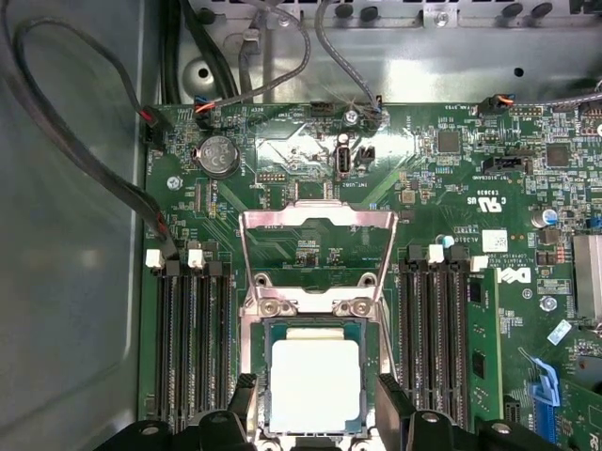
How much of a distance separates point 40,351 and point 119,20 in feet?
0.494

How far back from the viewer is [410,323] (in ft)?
0.612

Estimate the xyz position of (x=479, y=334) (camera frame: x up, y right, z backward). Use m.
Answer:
(-0.049, 0.083, -0.172)

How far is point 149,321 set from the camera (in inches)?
7.45

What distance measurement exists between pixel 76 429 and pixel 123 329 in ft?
0.155

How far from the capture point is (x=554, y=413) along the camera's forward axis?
0.174 meters

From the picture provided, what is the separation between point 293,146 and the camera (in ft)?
0.651

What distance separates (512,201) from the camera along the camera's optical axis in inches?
7.65

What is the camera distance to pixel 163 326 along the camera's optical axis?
18.8 centimetres

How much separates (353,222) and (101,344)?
121 mm

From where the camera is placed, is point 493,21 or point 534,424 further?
point 493,21

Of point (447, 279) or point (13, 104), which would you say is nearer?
point (13, 104)

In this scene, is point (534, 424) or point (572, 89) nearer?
point (534, 424)

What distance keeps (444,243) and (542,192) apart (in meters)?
0.062

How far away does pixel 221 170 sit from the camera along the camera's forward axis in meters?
0.192

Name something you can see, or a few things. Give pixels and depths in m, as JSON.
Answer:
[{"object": "green motherboard", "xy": [423, 169], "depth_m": 0.197}, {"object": "seated cpu", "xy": [317, 385], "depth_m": 0.179}]

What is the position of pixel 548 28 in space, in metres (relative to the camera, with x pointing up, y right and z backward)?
(0.119, 0.146, -0.217)

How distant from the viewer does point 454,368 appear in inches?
7.23
